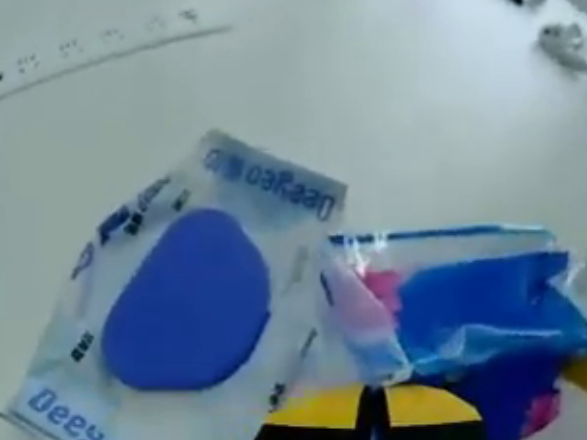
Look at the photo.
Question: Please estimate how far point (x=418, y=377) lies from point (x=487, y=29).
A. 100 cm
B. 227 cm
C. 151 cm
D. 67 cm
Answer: D

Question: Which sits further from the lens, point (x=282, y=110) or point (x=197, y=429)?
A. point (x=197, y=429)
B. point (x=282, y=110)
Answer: B

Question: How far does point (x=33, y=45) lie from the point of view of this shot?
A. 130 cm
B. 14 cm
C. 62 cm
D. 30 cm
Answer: D

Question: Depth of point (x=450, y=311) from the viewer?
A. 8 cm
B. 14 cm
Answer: B

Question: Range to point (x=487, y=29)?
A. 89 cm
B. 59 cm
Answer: B

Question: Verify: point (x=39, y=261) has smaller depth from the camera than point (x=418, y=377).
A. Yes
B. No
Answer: B

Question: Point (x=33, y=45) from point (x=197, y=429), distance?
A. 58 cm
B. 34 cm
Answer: B

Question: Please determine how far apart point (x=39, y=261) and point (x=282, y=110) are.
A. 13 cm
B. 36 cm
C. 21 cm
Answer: C

